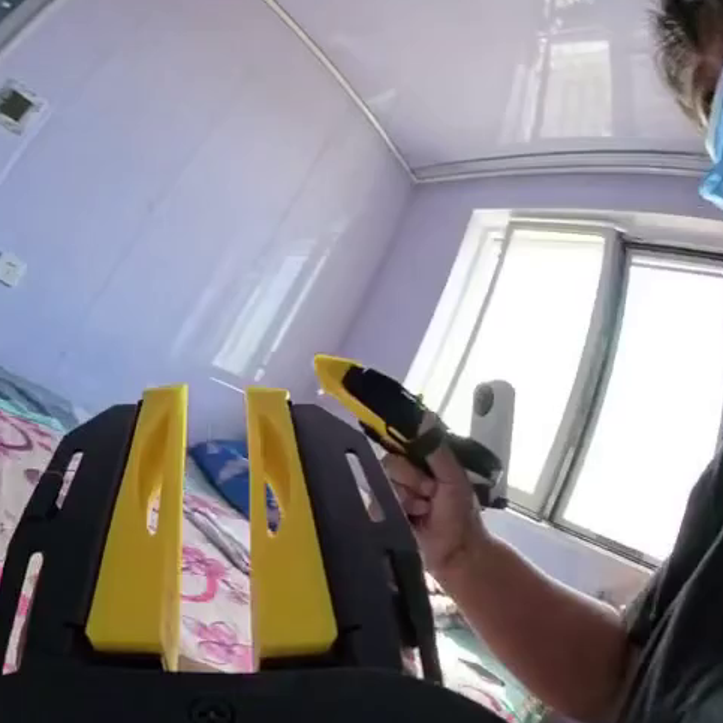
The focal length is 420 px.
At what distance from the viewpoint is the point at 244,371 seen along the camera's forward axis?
2618 millimetres

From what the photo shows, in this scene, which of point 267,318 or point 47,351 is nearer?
point 47,351

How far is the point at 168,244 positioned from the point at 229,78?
1138 mm

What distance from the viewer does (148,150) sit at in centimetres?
190.1

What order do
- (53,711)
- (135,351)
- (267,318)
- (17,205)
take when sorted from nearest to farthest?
(53,711) < (17,205) < (135,351) < (267,318)

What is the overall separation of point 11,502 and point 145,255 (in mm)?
1754

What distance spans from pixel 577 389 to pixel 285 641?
2602 mm

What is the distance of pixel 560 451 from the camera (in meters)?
2.221

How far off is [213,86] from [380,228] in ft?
5.555

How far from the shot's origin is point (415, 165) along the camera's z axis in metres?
3.478

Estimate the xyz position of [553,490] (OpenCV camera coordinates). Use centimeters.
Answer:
(106.9, 65.4, 217.5)

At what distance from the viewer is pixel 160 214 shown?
2023 mm

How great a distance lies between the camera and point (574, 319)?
2.553m

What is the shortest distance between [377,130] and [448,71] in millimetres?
856

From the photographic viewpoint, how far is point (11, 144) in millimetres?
1360

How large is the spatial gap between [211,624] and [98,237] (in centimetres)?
192.5

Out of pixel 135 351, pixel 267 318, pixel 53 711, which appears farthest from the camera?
pixel 267 318

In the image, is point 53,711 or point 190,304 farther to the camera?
point 190,304

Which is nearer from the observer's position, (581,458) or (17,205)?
(17,205)

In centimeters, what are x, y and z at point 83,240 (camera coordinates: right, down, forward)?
(-133.5, -64.1, 172.8)

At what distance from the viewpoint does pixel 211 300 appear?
2352 millimetres

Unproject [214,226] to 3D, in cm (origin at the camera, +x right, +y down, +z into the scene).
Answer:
(-81.3, -80.0, 228.5)

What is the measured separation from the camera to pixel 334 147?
9.452 feet
